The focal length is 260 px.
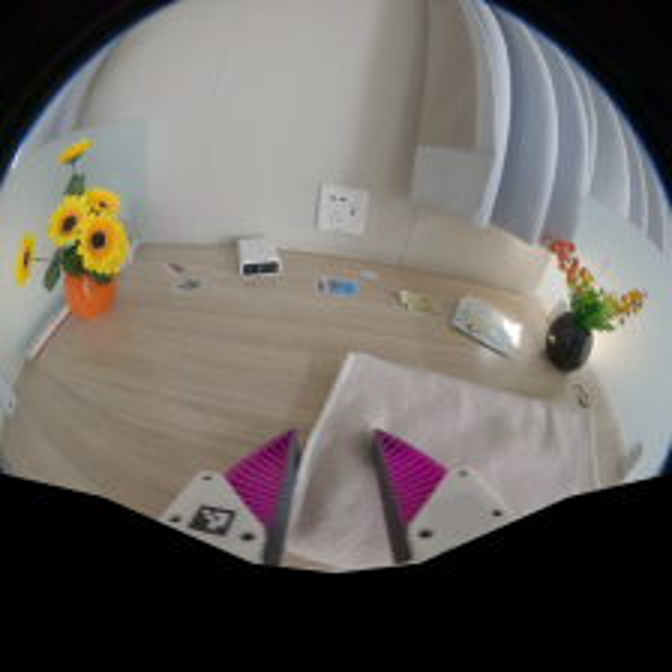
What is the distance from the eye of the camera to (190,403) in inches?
8.28

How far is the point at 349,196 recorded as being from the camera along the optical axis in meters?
0.428

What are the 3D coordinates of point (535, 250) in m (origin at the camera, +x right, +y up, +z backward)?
(0.471, 0.200, -0.460)

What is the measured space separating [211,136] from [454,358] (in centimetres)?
56.5

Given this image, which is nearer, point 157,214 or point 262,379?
point 262,379

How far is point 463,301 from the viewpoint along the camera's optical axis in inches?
16.78

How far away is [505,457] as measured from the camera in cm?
18.7

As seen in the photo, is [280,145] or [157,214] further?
[157,214]

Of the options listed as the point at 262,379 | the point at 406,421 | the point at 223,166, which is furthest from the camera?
the point at 223,166

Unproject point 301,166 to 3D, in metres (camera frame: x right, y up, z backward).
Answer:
(-0.062, 0.301, -0.396)

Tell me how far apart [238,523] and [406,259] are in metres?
0.519

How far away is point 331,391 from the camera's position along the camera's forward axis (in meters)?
0.235

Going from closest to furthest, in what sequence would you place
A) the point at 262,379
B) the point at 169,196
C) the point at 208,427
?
the point at 208,427 < the point at 262,379 < the point at 169,196

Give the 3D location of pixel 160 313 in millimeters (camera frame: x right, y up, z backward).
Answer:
(-242, 30, -301)

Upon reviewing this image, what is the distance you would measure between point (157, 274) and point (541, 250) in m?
0.822

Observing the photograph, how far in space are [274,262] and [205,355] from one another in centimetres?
20.6

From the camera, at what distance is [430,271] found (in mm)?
517

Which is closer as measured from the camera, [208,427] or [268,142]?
[208,427]

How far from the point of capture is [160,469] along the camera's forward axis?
153mm

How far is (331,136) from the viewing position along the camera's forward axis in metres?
0.359

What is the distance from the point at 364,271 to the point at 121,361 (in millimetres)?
412

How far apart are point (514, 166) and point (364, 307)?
1.188ft

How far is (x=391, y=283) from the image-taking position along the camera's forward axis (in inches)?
17.47
